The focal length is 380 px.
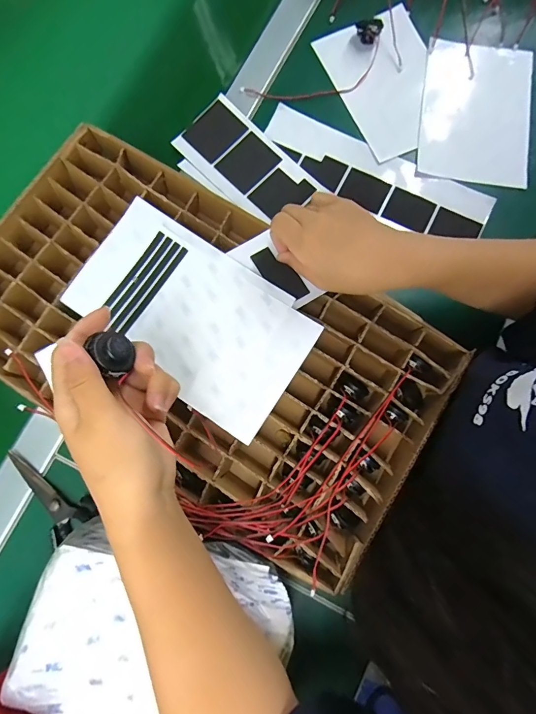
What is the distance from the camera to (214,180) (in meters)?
0.423

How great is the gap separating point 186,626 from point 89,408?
0.146 m

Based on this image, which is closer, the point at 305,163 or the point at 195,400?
the point at 195,400

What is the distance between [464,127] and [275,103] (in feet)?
0.730

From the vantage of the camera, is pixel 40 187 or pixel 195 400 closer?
pixel 195 400

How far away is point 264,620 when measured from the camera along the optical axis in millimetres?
286

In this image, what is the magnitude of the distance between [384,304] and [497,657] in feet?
0.841

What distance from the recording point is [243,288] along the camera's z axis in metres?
0.350

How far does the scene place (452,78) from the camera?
44.1cm

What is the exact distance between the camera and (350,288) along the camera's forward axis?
315 millimetres

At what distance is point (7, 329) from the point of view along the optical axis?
1.218 feet

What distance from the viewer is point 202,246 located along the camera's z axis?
0.357 metres

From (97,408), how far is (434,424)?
0.878 feet

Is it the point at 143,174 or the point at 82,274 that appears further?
the point at 143,174

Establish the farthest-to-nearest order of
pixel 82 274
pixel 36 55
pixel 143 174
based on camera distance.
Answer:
pixel 36 55 > pixel 143 174 > pixel 82 274

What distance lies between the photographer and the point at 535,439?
0.218 m

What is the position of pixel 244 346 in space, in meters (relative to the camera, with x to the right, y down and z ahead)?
(-0.021, -0.010, 0.344)

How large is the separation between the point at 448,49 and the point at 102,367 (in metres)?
0.524

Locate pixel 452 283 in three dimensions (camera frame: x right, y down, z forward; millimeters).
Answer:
(157, -63, 321)

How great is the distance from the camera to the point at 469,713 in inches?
6.97

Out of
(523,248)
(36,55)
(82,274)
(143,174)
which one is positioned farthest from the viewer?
(36,55)

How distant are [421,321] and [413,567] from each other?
0.667 feet

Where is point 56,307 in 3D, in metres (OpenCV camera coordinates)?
(-0.197, -0.046, 0.353)
